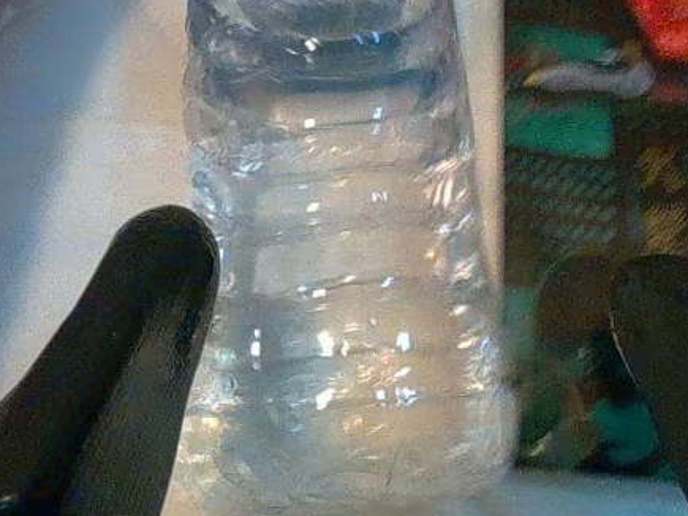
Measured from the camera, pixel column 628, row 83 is 14.1 cm away.
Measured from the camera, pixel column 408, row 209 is 13.4 cm away.
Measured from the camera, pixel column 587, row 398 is 12.3 cm away.
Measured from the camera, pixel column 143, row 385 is 7.3 cm away.
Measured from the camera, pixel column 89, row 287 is 7.7 cm away.
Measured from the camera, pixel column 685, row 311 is 7.9 cm away.
